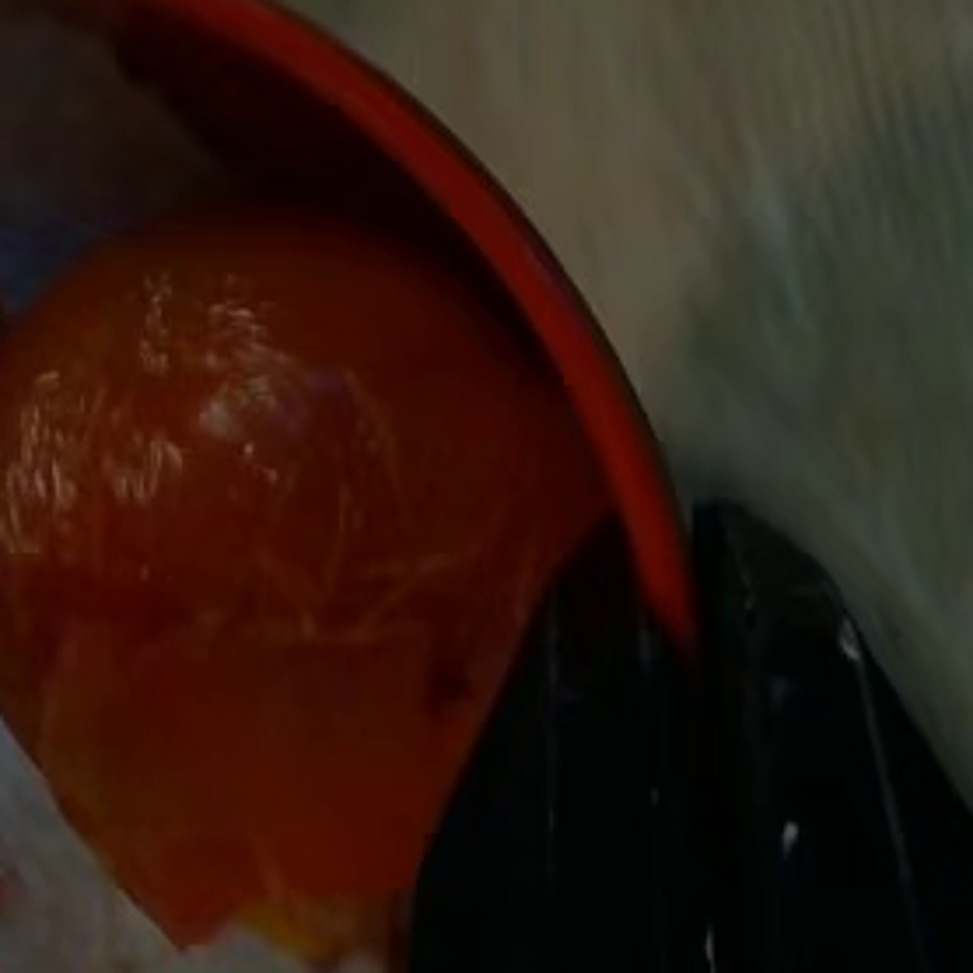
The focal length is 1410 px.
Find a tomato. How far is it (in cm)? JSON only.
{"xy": [271, 491], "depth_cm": 11.9}
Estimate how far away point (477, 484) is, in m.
0.121
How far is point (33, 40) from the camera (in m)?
0.122
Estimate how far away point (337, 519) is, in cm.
11.9
